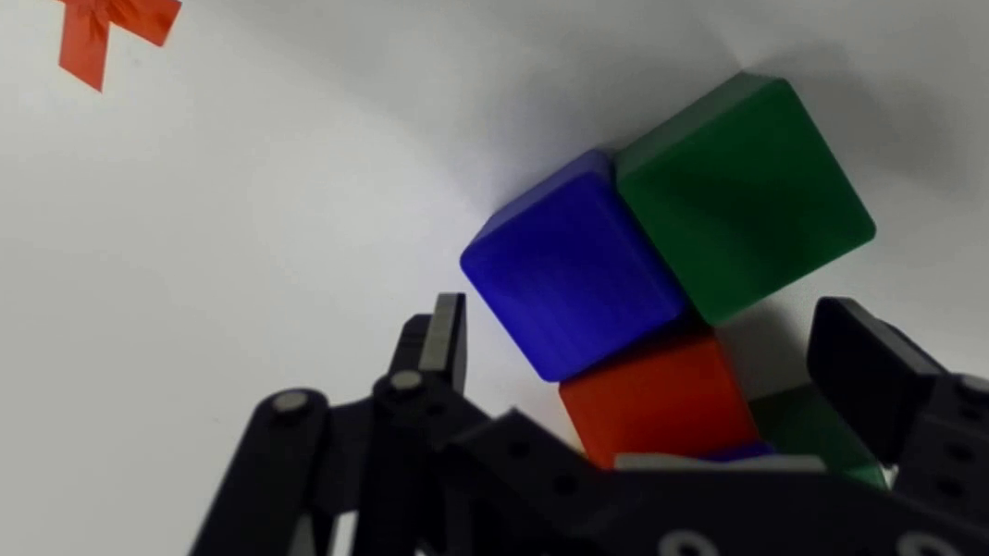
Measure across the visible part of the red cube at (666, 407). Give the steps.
Real span ≈ 4.9 cm
Endpoints: (581, 440), (736, 382)
Span in pixels = √((736 − 581)² + (440 − 382)²) = 165 px
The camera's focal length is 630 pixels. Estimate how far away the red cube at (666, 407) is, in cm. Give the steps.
Depth = focal length × real span ÷ span in pixels = 630 × 4.9 ÷ 165 = 18.7 cm
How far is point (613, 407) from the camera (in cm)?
18.9
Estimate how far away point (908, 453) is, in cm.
9.1
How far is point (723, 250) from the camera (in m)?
0.172
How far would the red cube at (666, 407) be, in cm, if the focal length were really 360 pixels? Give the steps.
Depth = focal length × real span ÷ span in pixels = 360 × 4.9 ÷ 165 = 10.7 cm
